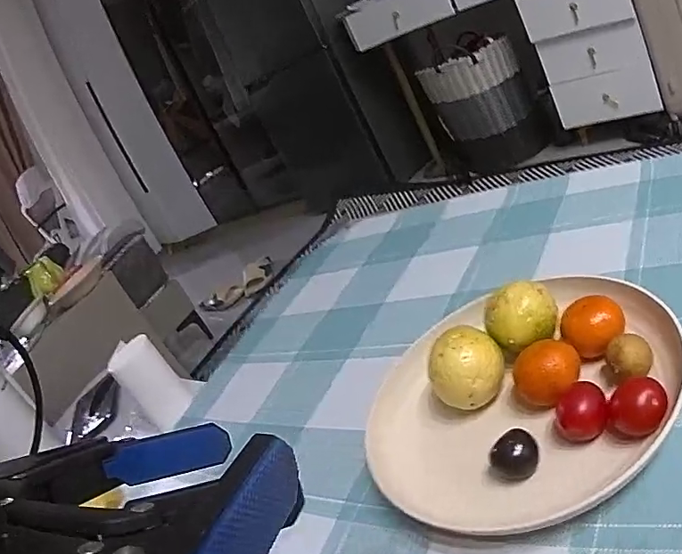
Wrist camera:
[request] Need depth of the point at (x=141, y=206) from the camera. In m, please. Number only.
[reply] 3.32
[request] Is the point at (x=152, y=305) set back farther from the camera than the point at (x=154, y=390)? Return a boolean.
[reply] true
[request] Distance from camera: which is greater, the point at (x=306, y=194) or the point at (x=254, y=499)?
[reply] point at (x=306, y=194)
